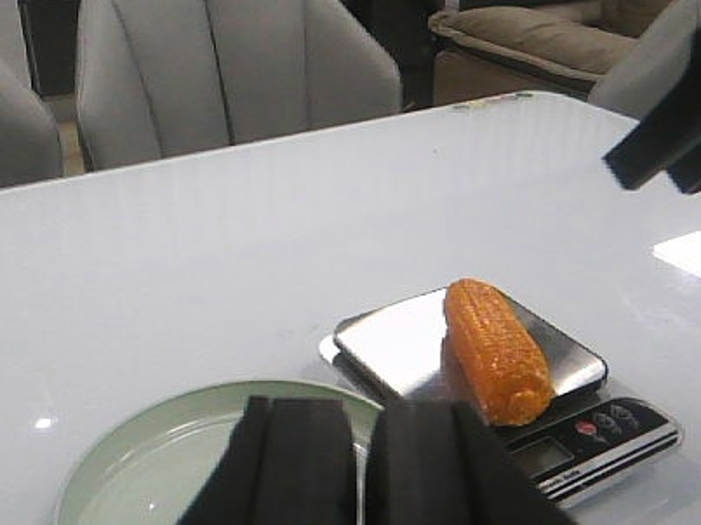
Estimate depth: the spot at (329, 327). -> ~641 mm
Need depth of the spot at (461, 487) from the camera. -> ~96 mm
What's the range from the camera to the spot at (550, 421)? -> ~506 mm
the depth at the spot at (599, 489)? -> ~468 mm
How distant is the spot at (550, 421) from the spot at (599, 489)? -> ~51 mm
